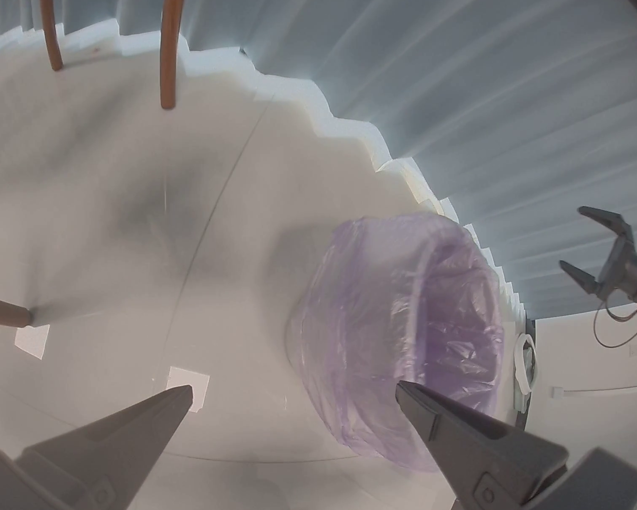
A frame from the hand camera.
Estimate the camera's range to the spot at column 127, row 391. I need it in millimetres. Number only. 184
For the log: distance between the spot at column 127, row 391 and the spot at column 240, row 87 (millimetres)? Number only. 604
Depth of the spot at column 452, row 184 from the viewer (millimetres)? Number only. 617
